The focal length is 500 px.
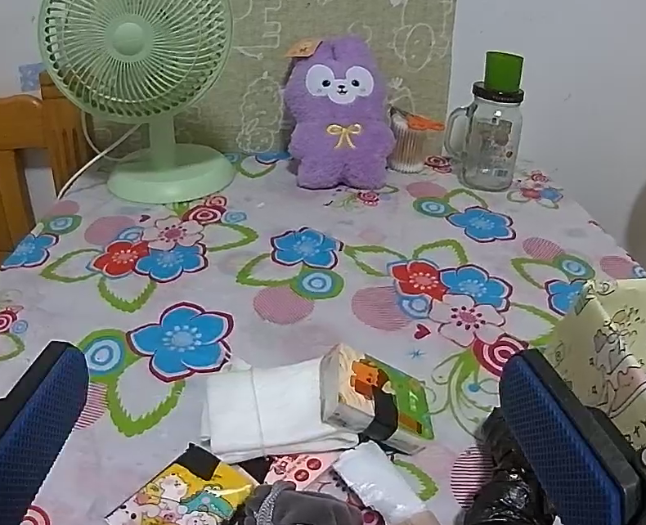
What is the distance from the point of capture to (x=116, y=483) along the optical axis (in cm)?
27.0

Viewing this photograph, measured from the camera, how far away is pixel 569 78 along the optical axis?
28.98 inches

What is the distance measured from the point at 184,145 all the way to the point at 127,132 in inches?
4.19

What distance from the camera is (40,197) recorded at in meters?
0.763

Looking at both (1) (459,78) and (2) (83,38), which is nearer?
(2) (83,38)

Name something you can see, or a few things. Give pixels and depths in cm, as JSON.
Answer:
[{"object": "crumpled black bag", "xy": [506, 499], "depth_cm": 24.6}, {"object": "cotton-swab jar", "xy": [410, 145], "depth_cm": 69.7}, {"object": "green desk fan", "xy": [141, 72], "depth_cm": 47.4}, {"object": "purple plush", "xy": [338, 113], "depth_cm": 62.5}, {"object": "grey drawstring pouch", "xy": [306, 517], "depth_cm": 22.0}, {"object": "cartoon tissue pack", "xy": [179, 515], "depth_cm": 23.5}]

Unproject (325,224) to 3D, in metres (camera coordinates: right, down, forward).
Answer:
(0.003, -0.043, 0.568)

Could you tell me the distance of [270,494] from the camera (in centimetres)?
23.6

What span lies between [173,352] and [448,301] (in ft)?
0.797

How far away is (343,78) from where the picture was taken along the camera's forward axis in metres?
0.638

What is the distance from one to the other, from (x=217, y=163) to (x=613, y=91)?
68.9 cm

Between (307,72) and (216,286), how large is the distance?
341 millimetres

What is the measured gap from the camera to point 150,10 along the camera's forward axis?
44.1cm

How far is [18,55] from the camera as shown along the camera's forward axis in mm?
638

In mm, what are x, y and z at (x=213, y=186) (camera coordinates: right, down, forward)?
(-141, -97, 635)

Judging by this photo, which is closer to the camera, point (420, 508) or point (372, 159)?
point (420, 508)

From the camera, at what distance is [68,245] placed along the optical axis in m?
0.498

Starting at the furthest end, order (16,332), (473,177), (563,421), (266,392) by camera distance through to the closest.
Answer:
(473,177) → (16,332) → (266,392) → (563,421)
